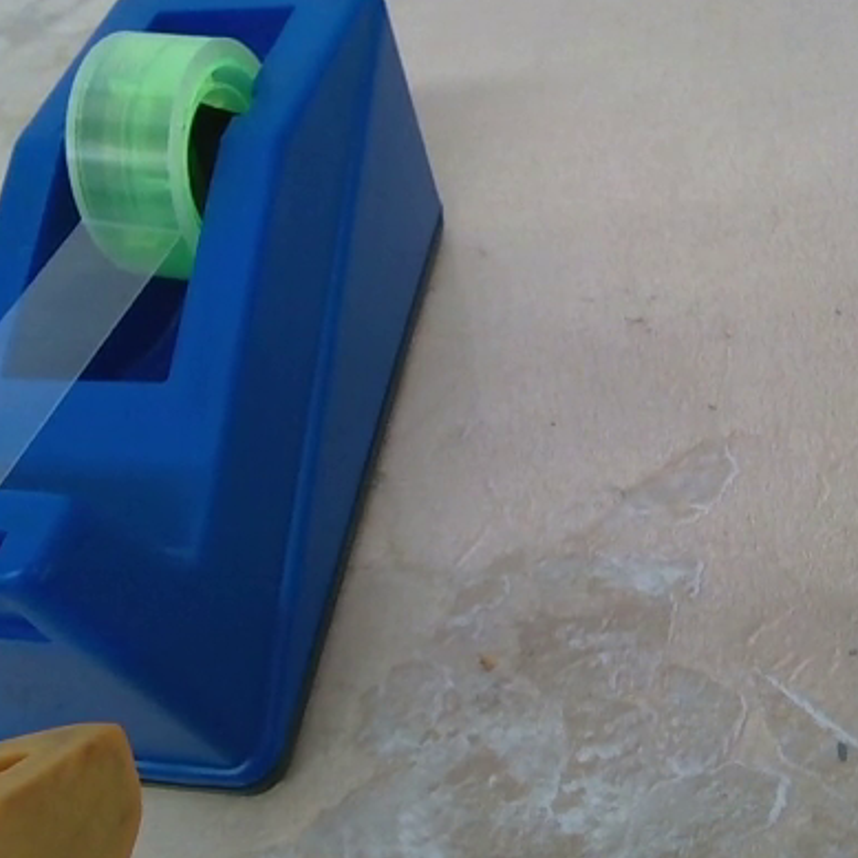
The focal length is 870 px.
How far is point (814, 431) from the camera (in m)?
0.185
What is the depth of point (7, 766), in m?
0.082
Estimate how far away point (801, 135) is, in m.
0.245
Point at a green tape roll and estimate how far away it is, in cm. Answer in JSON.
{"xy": [142, 135], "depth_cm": 13.8}
